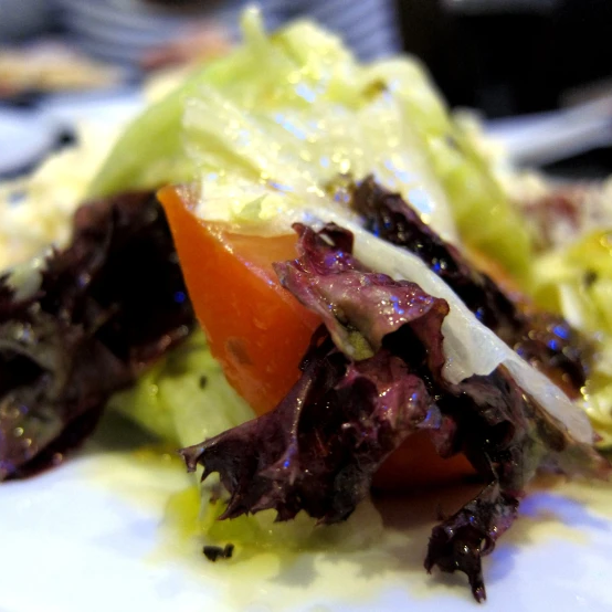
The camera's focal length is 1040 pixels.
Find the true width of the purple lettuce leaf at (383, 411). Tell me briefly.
About 2 inches.
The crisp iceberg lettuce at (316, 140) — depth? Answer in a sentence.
It's 8 inches away.
